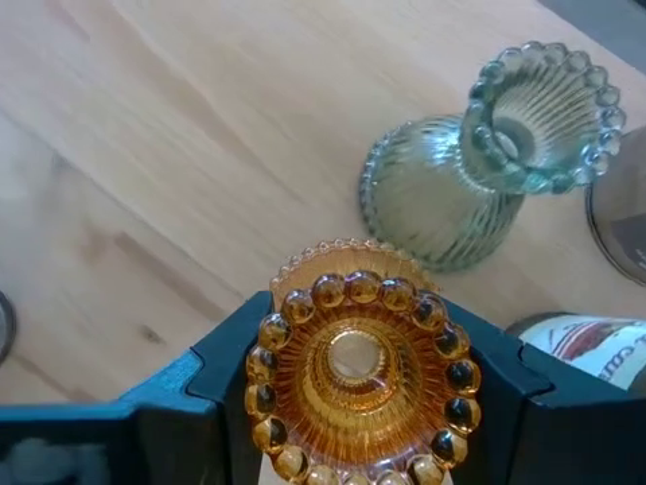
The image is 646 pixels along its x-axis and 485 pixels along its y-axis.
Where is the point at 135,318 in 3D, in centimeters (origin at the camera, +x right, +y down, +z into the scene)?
(-14.0, 5.7, 32.0)

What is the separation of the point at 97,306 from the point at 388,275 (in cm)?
30.4

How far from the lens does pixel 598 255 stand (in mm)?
193

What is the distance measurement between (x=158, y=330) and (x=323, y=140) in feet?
0.685

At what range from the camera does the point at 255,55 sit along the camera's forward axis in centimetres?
19.5

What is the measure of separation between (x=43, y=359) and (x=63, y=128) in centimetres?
20.6

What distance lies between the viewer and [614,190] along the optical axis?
0.180 meters

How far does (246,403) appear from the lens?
0.068 metres

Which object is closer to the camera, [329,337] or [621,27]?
[329,337]

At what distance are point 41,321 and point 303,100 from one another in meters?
0.264

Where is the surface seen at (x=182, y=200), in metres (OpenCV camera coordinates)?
(-0.061, -0.018, 0.186)

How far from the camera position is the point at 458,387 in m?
0.072

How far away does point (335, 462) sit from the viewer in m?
0.072

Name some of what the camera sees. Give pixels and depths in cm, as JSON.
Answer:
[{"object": "amber holder", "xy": [353, 363], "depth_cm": 7.7}]

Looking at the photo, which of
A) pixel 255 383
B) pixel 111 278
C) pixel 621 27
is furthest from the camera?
pixel 621 27

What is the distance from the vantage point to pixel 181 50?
0.193m

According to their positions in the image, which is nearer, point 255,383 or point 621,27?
point 255,383

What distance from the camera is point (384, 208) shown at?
17.9cm
